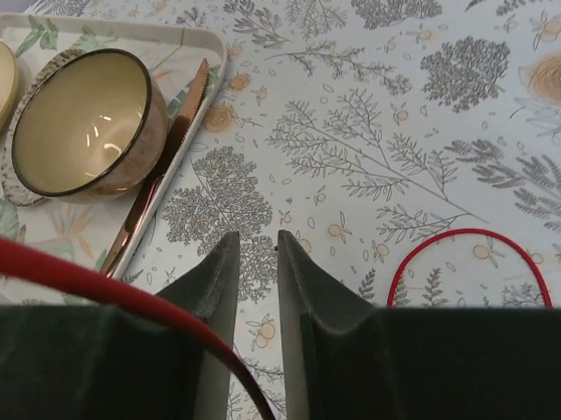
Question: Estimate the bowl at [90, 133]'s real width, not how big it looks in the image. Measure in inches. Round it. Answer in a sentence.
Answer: The physical width of the bowl at [90, 133] comes out to 5 inches.

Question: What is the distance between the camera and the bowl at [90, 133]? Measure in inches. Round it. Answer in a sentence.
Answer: Relative to the camera, the bowl at [90, 133] sits at a depth of 14 inches.

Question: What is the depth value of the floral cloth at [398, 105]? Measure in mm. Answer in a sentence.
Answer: The estimated depth of the floral cloth at [398, 105] from the camera is 287 millimeters.

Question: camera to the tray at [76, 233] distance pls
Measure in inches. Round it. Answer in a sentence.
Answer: The distance from the camera to the tray at [76, 233] is 14 inches.

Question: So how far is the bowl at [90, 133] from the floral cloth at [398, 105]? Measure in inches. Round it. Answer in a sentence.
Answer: Taking depth into account, the bowl at [90, 133] and the floral cloth at [398, 105] are 10 inches apart.

